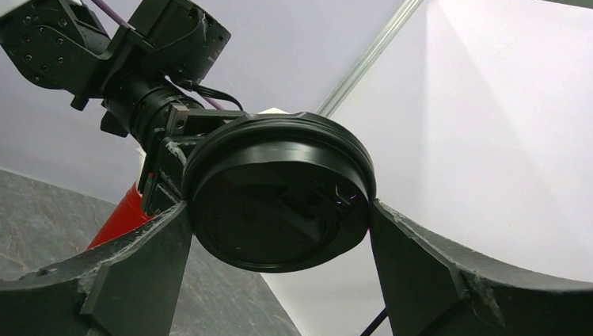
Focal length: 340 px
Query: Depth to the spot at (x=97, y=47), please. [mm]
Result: 272 millimeters
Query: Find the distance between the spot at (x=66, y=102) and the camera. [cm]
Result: 63.0 centimeters
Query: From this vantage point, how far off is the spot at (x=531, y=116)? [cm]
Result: 69.7 centimeters
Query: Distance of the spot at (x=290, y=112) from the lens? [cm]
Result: 94.7 centimeters
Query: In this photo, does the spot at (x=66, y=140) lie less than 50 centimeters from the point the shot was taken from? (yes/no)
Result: no
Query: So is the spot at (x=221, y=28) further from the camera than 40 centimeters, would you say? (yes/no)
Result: no
